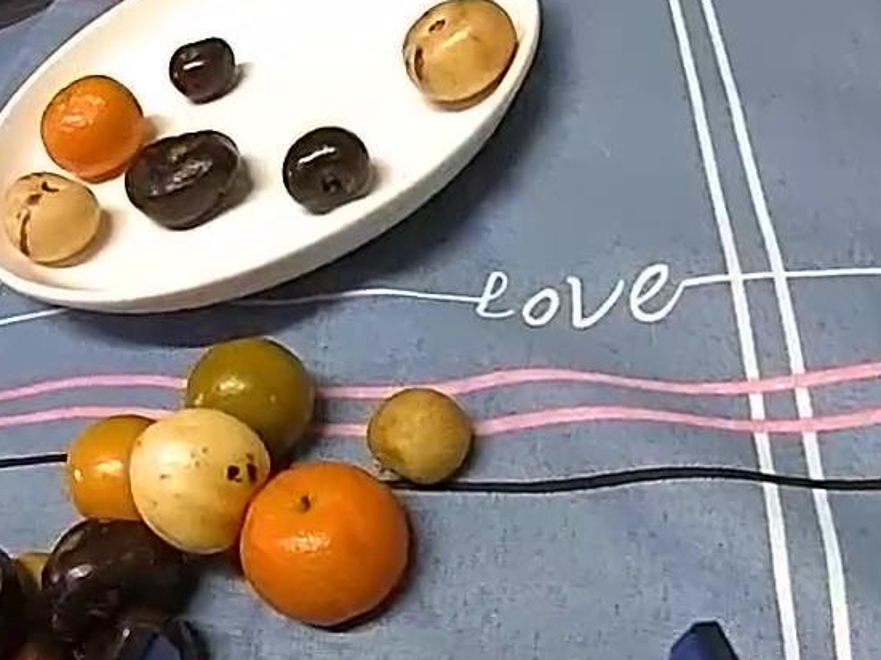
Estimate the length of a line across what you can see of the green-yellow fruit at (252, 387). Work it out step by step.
True size ≈ 3.9 cm
Opposite edges: (201, 356), (312, 423)
Size in the image = sqrt((312 - 201)^2 + (423 - 356)^2) = 130 px
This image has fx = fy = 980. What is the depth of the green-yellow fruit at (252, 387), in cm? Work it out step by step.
Distance = focal length * true size / size in the image = 980 * 3.9 / 130 = 29.4 cm
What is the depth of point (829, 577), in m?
0.227
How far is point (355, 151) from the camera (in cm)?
34.7
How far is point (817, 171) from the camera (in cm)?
30.5
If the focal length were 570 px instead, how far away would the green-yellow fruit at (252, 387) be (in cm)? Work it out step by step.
Distance = focal length * true size / size in the image = 570 * 3.9 / 130 = 17.1 cm
